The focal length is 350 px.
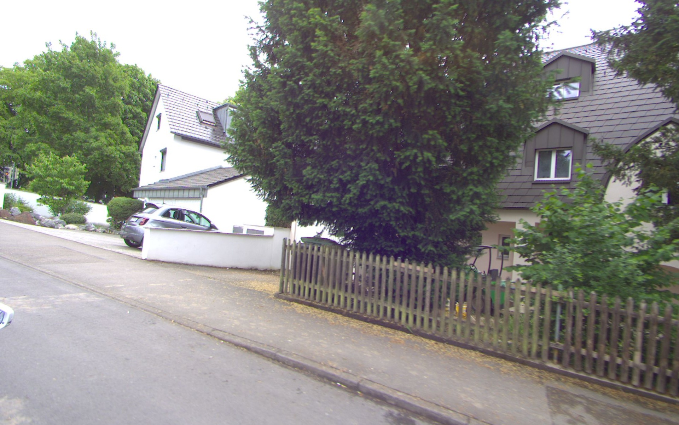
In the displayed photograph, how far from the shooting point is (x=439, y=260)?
22.5 ft

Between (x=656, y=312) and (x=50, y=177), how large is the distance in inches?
1078

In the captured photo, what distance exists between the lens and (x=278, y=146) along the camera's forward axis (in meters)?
5.57

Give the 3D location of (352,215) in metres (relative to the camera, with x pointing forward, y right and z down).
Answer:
(6.47, 0.21, -0.11)

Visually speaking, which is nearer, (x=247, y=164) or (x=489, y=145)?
(x=489, y=145)

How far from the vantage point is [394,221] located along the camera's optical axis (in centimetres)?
590

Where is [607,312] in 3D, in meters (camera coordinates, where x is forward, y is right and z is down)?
(4.09, 3.13, 1.02)

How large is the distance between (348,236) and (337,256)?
2.15 metres

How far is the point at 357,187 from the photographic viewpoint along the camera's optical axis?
17.9ft

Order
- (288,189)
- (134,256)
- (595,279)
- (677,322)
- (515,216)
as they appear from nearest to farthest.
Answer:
(677,322) < (595,279) < (288,189) < (134,256) < (515,216)

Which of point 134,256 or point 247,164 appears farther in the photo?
point 134,256

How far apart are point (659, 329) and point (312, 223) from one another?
5010mm

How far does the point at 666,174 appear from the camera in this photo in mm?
6035

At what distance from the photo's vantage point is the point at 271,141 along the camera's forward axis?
597 cm

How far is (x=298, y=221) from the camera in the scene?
7.35 meters

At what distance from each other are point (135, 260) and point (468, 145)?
7.95m

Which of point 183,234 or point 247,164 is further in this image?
point 183,234

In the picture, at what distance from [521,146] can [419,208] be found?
1.91 metres

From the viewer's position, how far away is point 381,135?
15.0ft

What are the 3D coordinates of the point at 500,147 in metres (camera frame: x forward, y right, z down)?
(5.12, 2.34, -1.05)

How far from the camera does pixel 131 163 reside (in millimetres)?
27962

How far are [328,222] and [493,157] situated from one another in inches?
123

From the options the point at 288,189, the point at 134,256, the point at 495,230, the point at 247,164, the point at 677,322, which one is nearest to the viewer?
the point at 677,322
